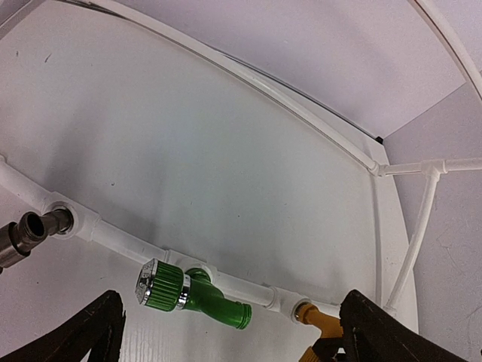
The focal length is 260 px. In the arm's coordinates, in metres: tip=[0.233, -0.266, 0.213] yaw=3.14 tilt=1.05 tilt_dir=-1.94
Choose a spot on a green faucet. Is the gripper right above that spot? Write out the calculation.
Green faucet: pixel (166, 289)
Spot straight below the gripper: (164, 302)
Gap right in the image ≈ 0.000 m
Gap up in the image ≈ 0.010 m
Image right, in the arm's axes = (cos(yaw), sin(yaw)) = (cos(3.14), sin(3.14)) = (-1.000, 0.002)
Image up, in the arm's axes = (-sin(yaw), cos(yaw)) = (-0.002, -1.000)
Move = gap right * image right + gap up * image up = 0.000 * (-1.000, 0.002) + 0.010 * (-0.002, -1.000) = (0.000, -0.010) m
Target = tip + move = (0.233, -0.266) + (0.000, -0.010) = (0.233, -0.276) m
Length of the move = sqrt(0.000^2 + (-0.010)^2) = 0.010 m
Lined up (within 0.02 m)? 0.010 < 0.02, so yes
